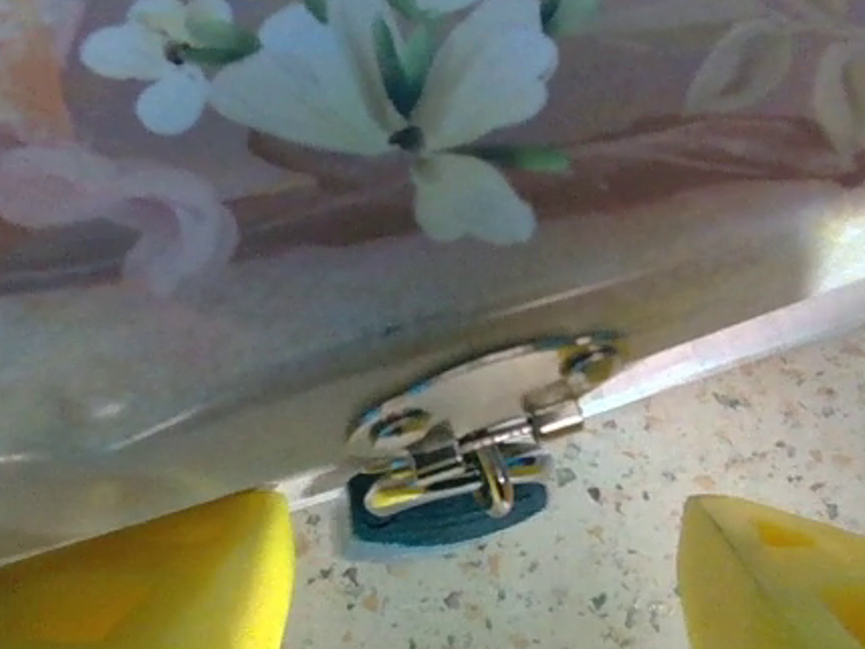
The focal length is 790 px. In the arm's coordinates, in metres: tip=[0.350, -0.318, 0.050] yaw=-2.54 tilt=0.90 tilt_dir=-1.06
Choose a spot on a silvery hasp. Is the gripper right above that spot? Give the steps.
Silvery hasp: pixel (474, 414)
Where the gripper would land: (458, 552)
Gap right in the picture ≈ -0.004 m
Gap up in the picture ≈ 0.008 m
Picture right, in the arm's axes = (cos(yaw), sin(yaw)) = (cos(-2.54), sin(-2.54)) = (-0.824, -0.566)
Picture up, in the arm's axes = (-sin(yaw), cos(yaw)) = (0.566, -0.824)
Move = gap right × picture right + gap up × picture up = -0.004 × (-0.824, -0.566) + 0.008 × (0.566, -0.824) = (0.008, -0.004) m
New position = tip + move = (0.350, -0.318) + (0.008, -0.004) = (0.358, -0.322) m
Distance to move = √(0.008² + (-0.004)²) = 0.009 m
Lined up (within 0.02 m)? 0.009 < 0.02, so yes
